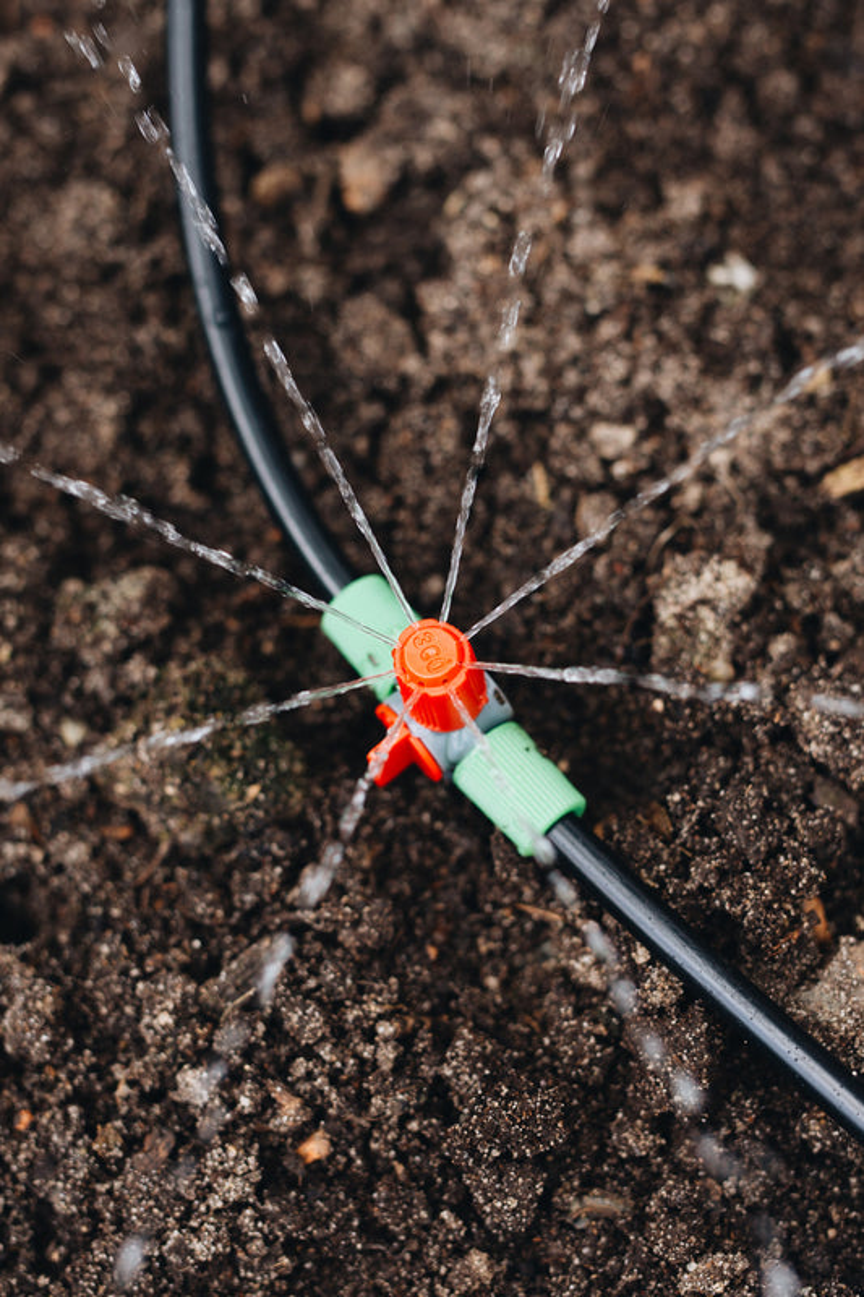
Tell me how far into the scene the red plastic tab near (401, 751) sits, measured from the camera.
0.32 m
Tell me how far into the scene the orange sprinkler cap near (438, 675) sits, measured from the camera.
0.29 m
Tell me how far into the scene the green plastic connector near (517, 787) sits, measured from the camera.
0.31 m
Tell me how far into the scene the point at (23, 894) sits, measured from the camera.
0.35 m
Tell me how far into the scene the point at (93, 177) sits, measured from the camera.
0.42 m
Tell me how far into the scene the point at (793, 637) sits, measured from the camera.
0.35 m
